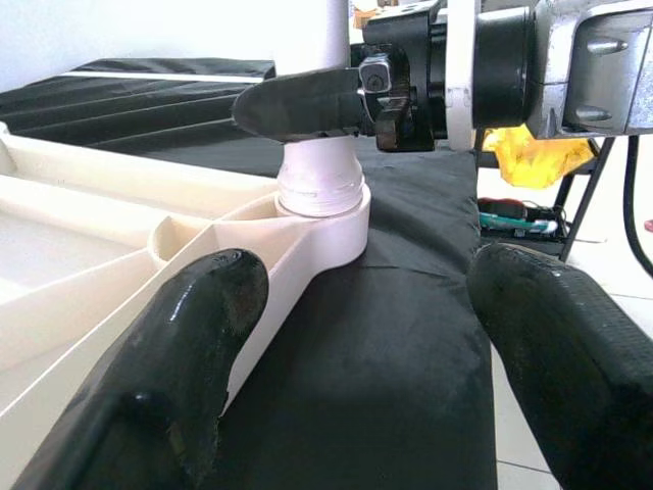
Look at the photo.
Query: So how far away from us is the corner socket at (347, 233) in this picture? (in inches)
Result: Roughly 10 inches from the viewpoint.
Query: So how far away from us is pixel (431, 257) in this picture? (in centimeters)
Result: The camera is 27 centimeters from pixel (431, 257).
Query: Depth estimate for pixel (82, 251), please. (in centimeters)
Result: Somewhere near 26 centimeters.
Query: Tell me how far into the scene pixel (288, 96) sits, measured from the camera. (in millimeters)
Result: Roughly 186 millimeters from the viewpoint.
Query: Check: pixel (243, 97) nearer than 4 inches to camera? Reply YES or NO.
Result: NO.
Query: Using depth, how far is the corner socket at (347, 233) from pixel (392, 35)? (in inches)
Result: About 5 inches, straight-line.
